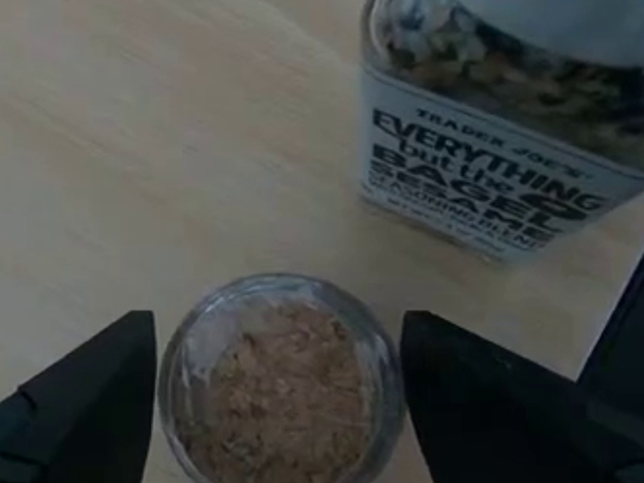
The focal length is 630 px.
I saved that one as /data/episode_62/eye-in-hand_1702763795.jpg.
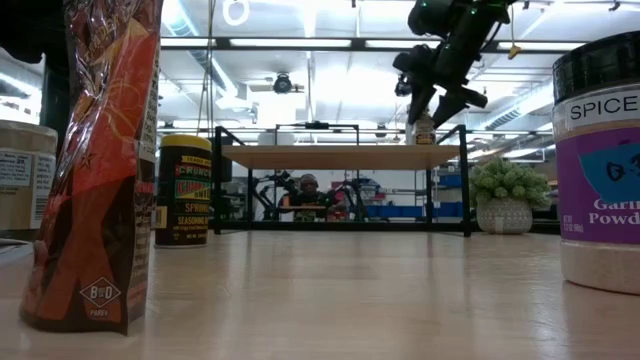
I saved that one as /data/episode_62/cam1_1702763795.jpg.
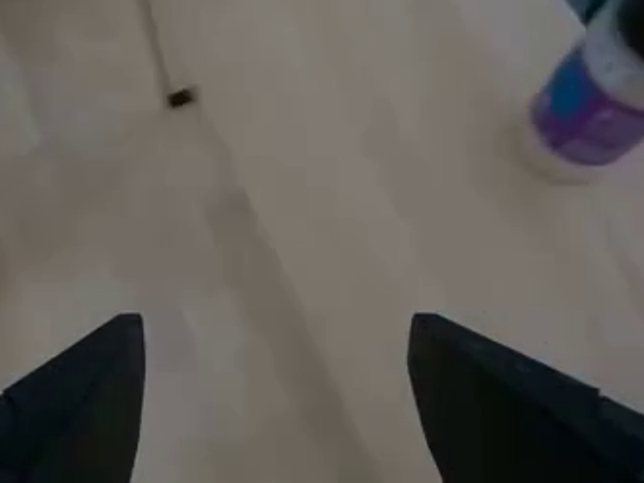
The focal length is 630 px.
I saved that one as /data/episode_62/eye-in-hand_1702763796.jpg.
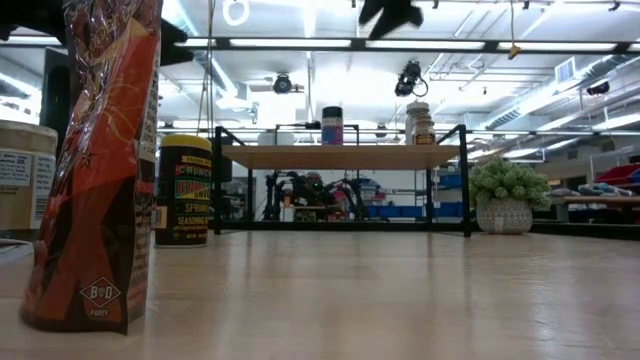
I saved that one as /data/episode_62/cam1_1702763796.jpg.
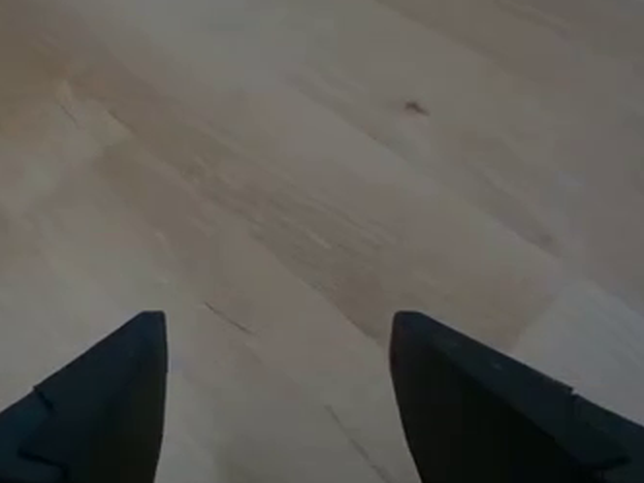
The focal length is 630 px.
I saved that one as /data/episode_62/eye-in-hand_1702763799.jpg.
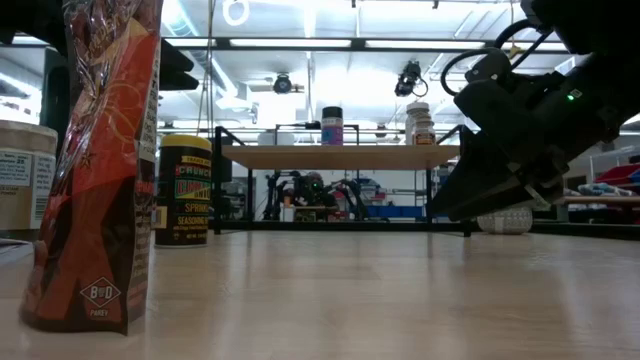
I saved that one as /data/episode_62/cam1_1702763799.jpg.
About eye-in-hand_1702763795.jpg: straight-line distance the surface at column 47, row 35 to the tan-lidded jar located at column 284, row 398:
137 mm.
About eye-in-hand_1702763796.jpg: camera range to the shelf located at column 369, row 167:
308 mm.
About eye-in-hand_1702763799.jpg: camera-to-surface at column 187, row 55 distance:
199 mm.
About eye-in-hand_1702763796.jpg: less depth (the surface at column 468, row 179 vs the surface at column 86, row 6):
The surface at column 468, row 179.
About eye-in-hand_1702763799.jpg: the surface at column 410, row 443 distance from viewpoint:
101 mm.
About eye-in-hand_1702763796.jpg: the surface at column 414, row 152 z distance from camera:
312 mm.
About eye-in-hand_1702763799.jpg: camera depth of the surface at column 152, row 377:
87 mm.
